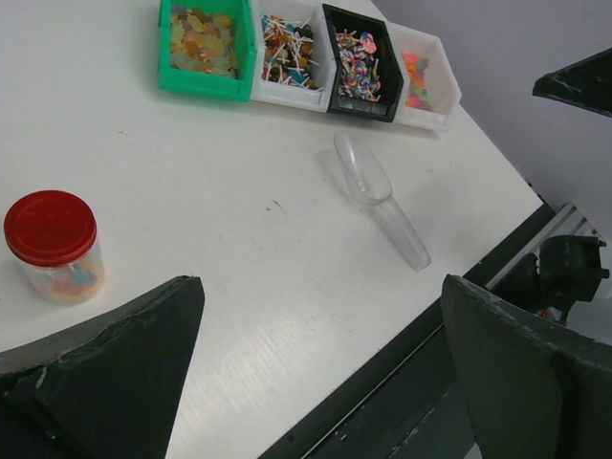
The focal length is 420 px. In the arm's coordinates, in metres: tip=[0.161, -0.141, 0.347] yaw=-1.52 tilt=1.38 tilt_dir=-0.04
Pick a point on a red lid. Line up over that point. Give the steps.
Red lid: pixel (49, 222)
Spot straight below the gripper: (185, 392)
Gap right in the image ~ -0.139 m
Gap up in the image ~ 0.108 m
Image right, in the arm's axes = (cos(yaw), sin(yaw)) = (cos(-1.52), sin(-1.52)) = (0.051, -0.999)
Image up, in the arm's axes = (-sin(yaw), cos(yaw)) = (0.999, 0.051)
Move = gap right * image right + gap up * image up = -0.139 * (0.051, -0.999) + 0.108 * (0.999, 0.051) = (0.101, 0.144) m
New position = tip + move = (0.161, -0.141) + (0.101, 0.144) = (0.262, 0.003) m
Distance to move = sqrt(0.101**2 + 0.144**2) = 0.176 m
Lined up to begin with (within 0.02 m)? 0.176 >= 0.02, so no
